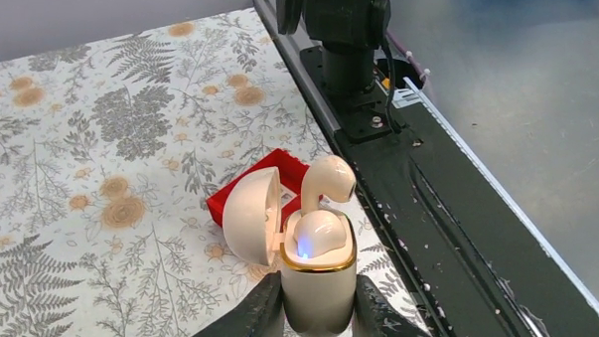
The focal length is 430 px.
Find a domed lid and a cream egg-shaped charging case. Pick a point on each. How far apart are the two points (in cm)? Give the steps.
Domed lid: at (252, 203), depth ≈ 11.8 cm
Cream egg-shaped charging case: at (317, 277), depth ≈ 11.5 cm
Offset in the image plane ≈ 2.7 cm
Depth offset = 11.8 − 11.5 = 0.3 cm
Straight-line distance = √(offset in the image plane² + depth offset²) = √(2.7² + 0.3²) = 2.7 cm
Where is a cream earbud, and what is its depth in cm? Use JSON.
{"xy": [320, 235], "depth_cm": 12.0}
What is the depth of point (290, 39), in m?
0.628
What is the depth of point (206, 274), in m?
0.397
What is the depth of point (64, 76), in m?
0.601
